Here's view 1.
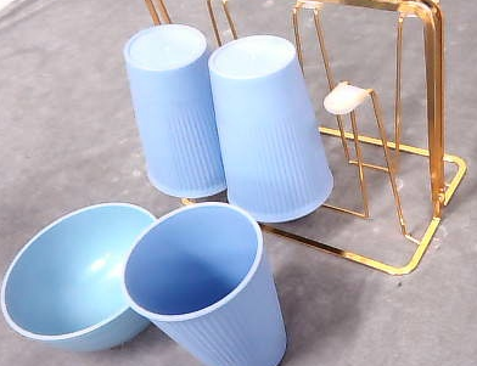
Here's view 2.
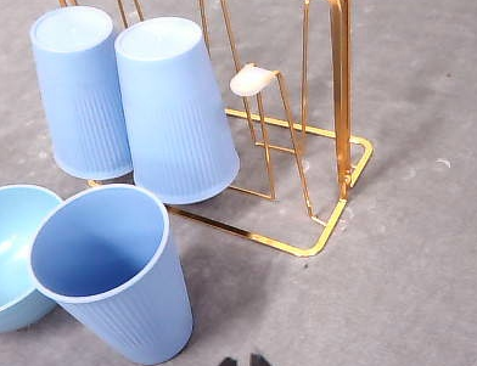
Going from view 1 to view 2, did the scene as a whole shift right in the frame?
no
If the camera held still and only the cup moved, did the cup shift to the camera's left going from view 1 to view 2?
yes
